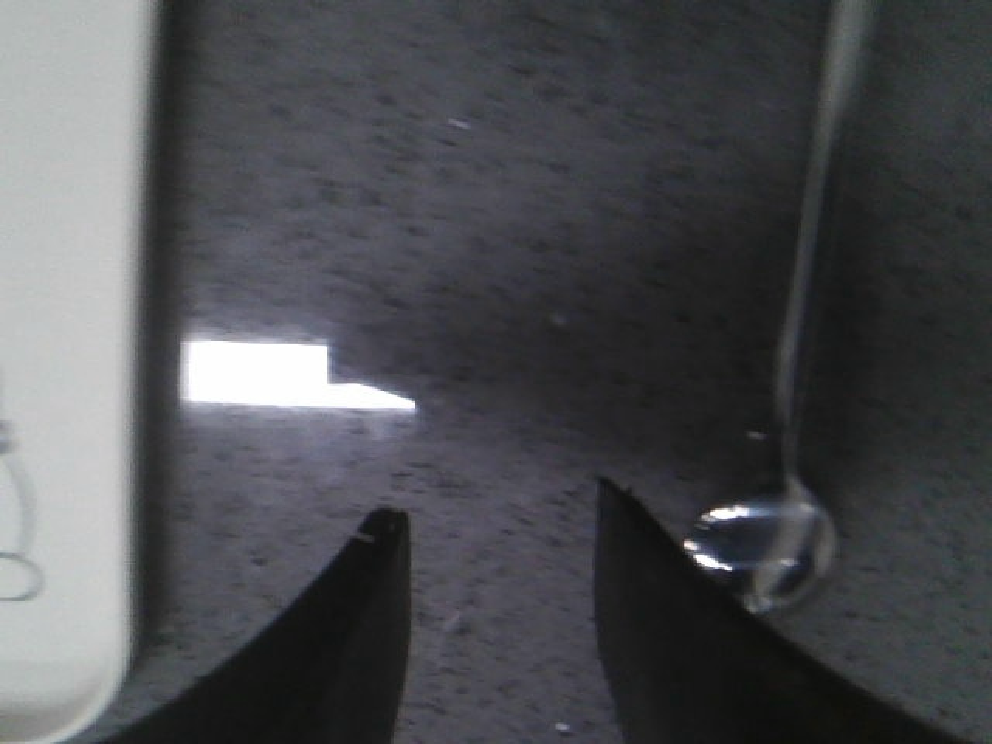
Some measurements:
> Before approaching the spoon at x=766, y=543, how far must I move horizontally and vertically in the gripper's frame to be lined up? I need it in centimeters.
Right by 6.7 centimeters, then down by 4.3 centimeters.
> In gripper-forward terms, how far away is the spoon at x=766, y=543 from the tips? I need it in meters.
0.069 meters.
